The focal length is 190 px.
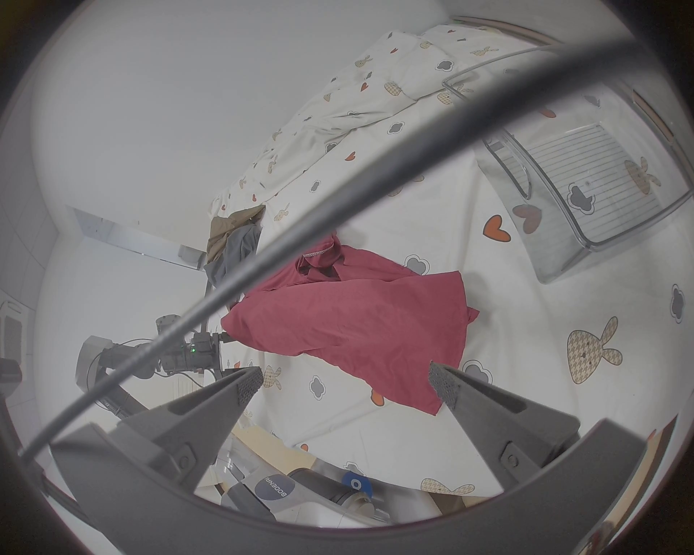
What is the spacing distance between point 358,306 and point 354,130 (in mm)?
547

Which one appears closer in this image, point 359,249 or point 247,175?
point 359,249

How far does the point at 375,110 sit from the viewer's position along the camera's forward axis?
0.387m

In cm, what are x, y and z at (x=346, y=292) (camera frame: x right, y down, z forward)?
(0.0, 1.8, 24.0)

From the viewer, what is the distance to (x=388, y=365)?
0.238 meters

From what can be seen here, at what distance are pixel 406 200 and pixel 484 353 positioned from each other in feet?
0.876

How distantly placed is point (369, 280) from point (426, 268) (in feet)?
0.310

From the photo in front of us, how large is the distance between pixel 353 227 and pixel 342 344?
230 mm

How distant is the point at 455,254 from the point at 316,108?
84.3 cm

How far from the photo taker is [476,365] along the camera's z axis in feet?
0.609

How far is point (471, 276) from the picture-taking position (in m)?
0.215

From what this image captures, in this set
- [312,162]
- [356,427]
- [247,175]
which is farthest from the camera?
[247,175]

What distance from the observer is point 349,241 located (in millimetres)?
378

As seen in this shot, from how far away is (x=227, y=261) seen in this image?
65.9cm

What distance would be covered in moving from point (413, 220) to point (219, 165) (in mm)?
1435

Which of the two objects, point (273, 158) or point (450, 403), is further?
point (273, 158)

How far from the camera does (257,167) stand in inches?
32.75

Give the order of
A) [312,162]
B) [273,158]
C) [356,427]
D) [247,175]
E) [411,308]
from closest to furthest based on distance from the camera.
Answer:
[411,308], [356,427], [312,162], [273,158], [247,175]

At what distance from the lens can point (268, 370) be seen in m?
0.463

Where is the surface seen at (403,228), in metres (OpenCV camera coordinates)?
(0.096, -0.083, 0.301)

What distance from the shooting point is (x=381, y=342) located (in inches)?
8.80

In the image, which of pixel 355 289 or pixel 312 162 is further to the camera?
pixel 312 162

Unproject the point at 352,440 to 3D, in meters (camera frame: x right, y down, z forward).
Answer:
(0.010, 0.277, 0.258)
